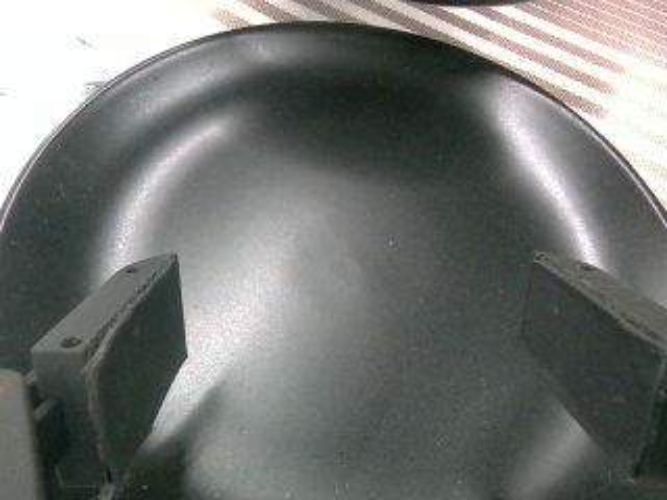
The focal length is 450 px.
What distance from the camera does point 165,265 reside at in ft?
0.30

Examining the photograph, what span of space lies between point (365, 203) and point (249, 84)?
0.07m

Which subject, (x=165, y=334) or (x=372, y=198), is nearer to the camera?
(x=165, y=334)

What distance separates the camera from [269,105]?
0.606ft

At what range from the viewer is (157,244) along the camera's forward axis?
5.79 inches

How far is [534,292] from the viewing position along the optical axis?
3.90 inches

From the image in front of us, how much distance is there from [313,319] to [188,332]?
0.04 m

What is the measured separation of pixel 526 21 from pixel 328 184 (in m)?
0.20

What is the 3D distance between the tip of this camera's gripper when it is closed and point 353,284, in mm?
36

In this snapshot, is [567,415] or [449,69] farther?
[449,69]

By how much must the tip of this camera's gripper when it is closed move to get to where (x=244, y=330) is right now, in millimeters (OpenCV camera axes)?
(-31, 17, 23)

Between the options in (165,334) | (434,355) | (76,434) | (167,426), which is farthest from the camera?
(434,355)

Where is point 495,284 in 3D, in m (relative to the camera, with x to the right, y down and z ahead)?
(0.055, 0.012, 0.157)

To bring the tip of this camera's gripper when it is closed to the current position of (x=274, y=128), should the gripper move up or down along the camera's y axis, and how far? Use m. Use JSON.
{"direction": "up", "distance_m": 0.056}

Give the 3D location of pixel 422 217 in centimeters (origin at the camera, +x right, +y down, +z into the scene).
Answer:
(3.2, -1.2, 16.8)

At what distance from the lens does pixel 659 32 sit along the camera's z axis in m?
0.29

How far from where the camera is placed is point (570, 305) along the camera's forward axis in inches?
3.39

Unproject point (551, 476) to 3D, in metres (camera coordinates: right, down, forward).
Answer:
(0.057, 0.060, 0.122)

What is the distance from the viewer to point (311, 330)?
0.458 feet

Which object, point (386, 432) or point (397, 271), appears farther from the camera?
point (397, 271)

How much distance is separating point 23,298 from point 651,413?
14.1cm

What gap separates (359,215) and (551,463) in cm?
9.5

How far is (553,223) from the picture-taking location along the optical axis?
170 millimetres

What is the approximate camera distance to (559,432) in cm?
13.0

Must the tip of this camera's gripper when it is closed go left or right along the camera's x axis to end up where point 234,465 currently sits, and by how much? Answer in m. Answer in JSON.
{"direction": "left", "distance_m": 0.029}

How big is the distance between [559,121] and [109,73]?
0.20 meters

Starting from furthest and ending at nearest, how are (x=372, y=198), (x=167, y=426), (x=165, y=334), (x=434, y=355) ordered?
(x=372, y=198)
(x=434, y=355)
(x=167, y=426)
(x=165, y=334)
